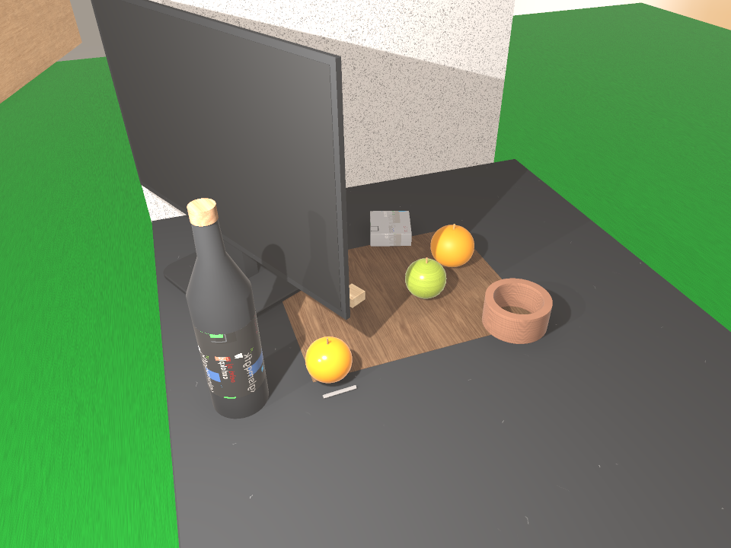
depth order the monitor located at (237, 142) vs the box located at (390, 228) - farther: The box.
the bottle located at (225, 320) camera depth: 66.7cm.
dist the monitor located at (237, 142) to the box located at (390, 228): 37.5cm.
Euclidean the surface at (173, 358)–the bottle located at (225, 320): 23.7cm.
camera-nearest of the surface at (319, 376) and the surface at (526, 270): The surface at (319, 376).
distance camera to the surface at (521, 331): 85.9cm.
